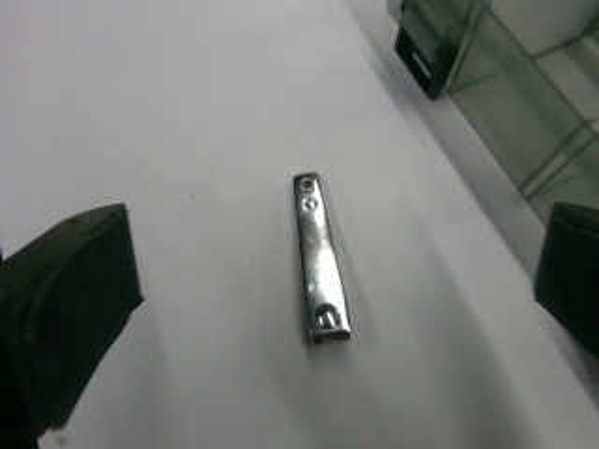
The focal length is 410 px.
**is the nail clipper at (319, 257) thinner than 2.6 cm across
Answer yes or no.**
Yes.

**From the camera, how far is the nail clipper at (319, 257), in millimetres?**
Approximately 129 mm.

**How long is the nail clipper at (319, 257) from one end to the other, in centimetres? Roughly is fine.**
I make the nail clipper at (319, 257) about 6 cm.

